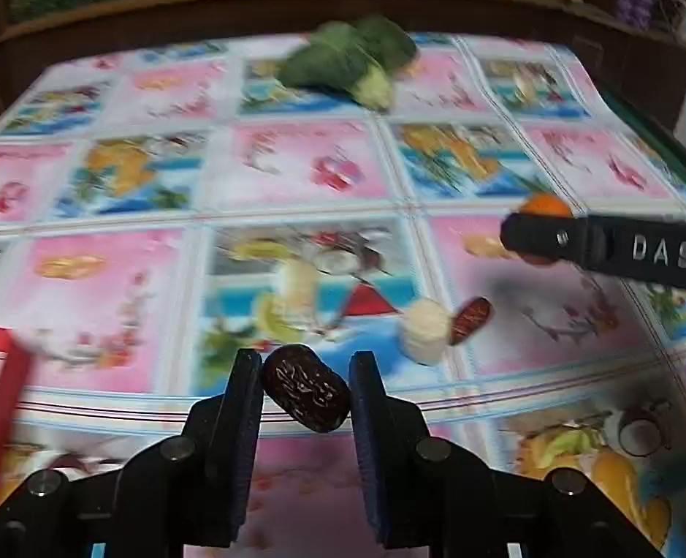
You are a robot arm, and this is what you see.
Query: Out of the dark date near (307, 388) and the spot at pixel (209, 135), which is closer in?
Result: Going with the dark date near (307, 388).
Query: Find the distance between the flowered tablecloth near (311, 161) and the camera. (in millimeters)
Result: The flowered tablecloth near (311, 161) sits about 358 millimeters away.
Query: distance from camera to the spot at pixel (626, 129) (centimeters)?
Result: 45.2 centimeters, roughly.
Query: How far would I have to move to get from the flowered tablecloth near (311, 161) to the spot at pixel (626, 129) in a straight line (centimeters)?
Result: approx 39.7 centimeters
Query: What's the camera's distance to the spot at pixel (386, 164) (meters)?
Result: The depth is 0.359 meters.
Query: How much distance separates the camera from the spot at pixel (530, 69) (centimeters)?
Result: 51.1 centimeters, roughly.
